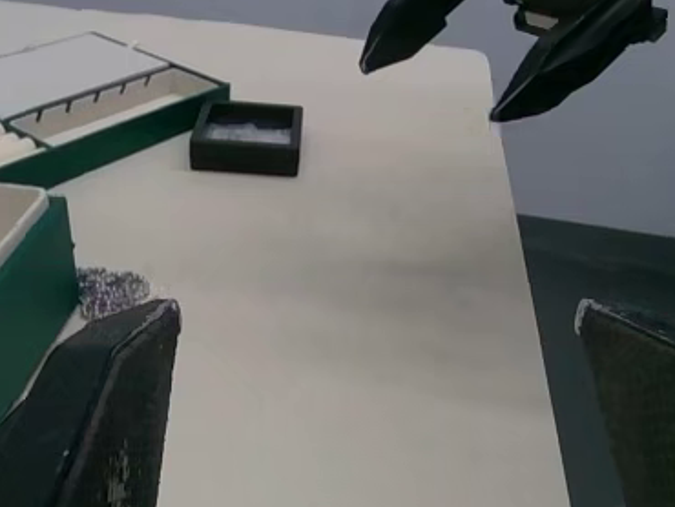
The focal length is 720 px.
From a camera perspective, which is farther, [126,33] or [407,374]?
[126,33]

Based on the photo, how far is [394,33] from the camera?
1.047ft

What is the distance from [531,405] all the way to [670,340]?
227 mm

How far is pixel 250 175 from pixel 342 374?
176 millimetres

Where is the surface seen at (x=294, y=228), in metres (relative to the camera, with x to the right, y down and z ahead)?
(-0.024, -0.013, 0.393)

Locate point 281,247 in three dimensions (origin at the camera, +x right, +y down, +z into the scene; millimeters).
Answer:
(-29, -3, 377)

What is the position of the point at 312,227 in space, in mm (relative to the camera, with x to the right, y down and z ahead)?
(-14, -15, 397)

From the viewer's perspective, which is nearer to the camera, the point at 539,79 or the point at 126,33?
the point at 539,79

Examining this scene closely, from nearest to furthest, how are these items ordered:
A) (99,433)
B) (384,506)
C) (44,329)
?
(99,433) < (384,506) < (44,329)

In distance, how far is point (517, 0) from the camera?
12.25 inches

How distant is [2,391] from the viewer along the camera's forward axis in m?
0.256

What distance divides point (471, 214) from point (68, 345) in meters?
0.361

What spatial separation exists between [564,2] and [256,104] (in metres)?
0.235

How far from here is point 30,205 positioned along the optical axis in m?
0.288

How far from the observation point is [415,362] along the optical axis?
31.4cm

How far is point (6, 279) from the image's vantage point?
0.820 feet

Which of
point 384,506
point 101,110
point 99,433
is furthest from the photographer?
point 101,110

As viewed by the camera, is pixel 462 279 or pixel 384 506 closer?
pixel 384 506

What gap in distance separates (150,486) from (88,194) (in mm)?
352

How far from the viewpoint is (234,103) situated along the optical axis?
0.477m

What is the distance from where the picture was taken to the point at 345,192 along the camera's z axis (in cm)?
43.1

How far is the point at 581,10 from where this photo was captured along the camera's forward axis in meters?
0.285

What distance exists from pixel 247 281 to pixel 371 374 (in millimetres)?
83
